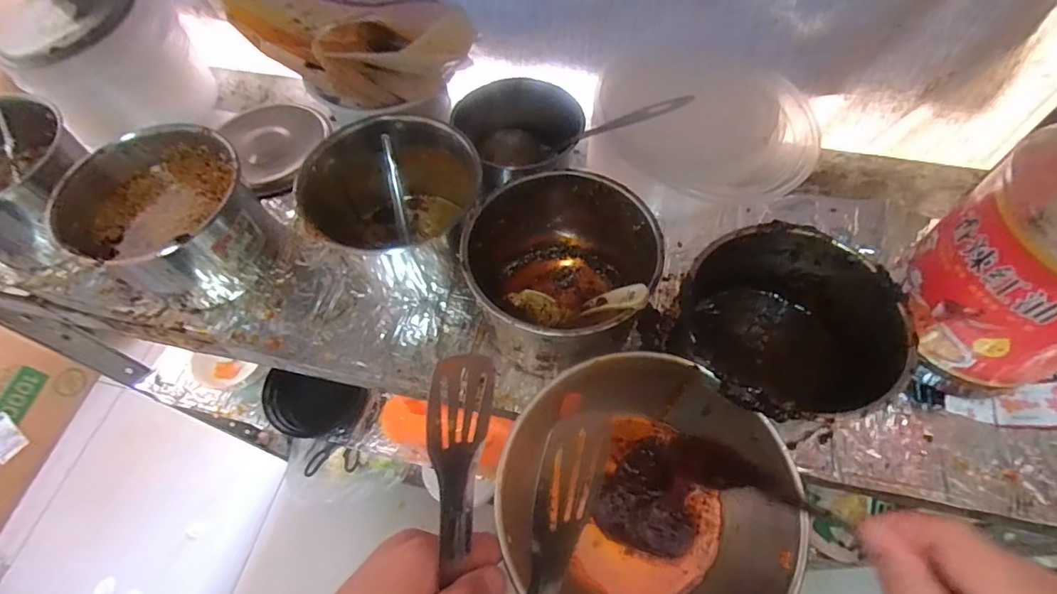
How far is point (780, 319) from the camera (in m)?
0.351
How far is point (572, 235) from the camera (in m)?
0.372
